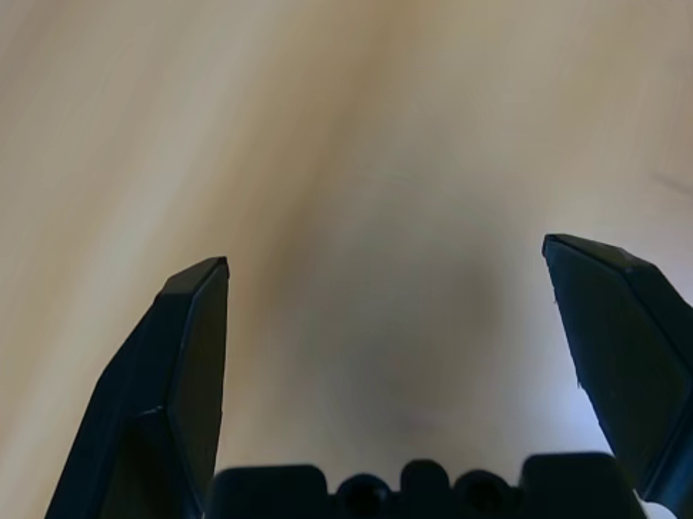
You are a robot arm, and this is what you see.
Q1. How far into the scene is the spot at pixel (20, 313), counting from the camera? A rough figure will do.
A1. Roughly 258 mm.

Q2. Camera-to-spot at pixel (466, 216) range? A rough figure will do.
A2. Roughly 218 mm.

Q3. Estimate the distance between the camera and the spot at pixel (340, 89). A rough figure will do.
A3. Roughly 236 mm.

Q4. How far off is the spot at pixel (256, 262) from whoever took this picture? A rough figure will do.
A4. Roughly 235 mm.

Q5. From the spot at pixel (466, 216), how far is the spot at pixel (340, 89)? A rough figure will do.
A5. Roughly 76 mm.

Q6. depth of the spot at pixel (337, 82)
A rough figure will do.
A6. Roughly 236 mm.

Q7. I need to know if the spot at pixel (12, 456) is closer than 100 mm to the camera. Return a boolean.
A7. False

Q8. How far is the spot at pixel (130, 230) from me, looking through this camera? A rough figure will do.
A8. Roughly 251 mm.

